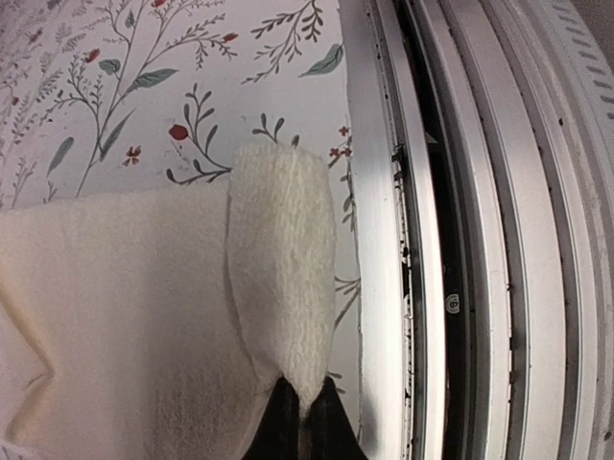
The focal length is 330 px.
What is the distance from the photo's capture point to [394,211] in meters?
0.128

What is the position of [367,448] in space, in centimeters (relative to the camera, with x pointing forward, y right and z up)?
(9.9, 2.3, -8.1)

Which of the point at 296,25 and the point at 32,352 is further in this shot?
the point at 296,25

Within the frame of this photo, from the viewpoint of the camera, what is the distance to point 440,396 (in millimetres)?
115

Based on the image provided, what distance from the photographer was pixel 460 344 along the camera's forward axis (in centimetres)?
12.0

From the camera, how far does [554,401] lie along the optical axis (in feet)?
0.307

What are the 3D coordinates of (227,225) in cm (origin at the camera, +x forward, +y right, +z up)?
(11.4, -2.7, 0.0)

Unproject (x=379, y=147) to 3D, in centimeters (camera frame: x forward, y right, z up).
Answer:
(13.1, 3.1, 3.3)

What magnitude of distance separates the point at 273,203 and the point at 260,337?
1.72 inches

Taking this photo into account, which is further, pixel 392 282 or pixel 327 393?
pixel 392 282

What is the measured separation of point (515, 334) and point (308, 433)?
87 mm

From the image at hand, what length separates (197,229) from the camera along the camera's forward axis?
0.381 ft

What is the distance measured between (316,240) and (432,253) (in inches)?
2.16

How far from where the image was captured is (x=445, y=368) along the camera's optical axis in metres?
0.118

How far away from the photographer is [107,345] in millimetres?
109

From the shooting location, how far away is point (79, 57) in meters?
0.165

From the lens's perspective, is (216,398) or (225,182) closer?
(216,398)

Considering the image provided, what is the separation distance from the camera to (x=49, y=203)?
0.131m

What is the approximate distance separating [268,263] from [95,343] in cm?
8.2

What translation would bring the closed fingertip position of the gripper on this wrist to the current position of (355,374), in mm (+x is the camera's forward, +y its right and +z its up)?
(13, 18, -1)

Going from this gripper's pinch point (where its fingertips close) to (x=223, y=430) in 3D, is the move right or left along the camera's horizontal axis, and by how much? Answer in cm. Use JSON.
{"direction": "left", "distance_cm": 2.9}

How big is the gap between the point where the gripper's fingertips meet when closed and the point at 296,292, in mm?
32

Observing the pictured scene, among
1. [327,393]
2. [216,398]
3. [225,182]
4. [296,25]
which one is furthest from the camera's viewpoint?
[296,25]

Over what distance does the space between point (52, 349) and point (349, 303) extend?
13.1cm

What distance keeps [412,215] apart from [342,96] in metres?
0.060

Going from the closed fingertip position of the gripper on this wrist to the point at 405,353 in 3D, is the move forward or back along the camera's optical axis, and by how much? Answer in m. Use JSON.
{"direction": "forward", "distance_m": 0.021}

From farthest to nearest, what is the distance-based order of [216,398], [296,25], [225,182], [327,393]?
[296,25], [225,182], [216,398], [327,393]
